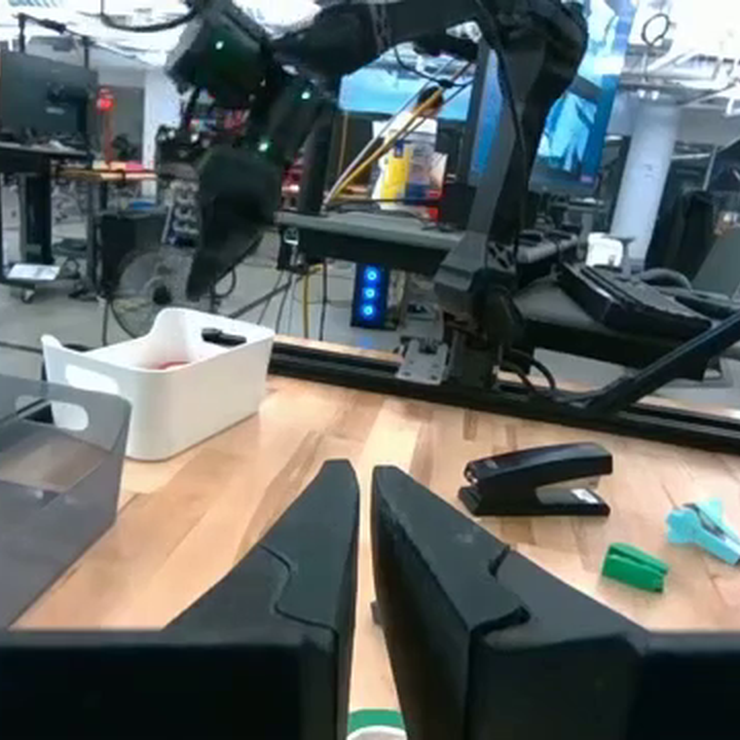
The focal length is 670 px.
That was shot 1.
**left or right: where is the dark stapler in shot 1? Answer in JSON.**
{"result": "right"}

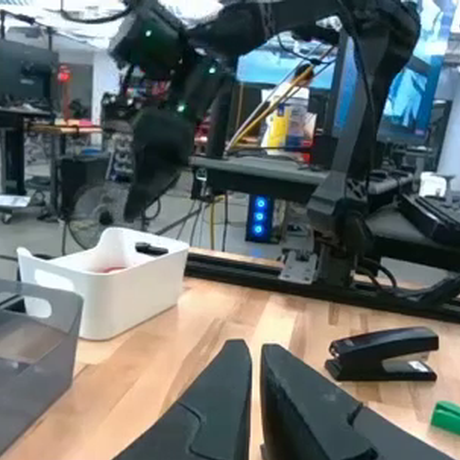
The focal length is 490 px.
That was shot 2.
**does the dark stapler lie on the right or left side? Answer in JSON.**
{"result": "right"}

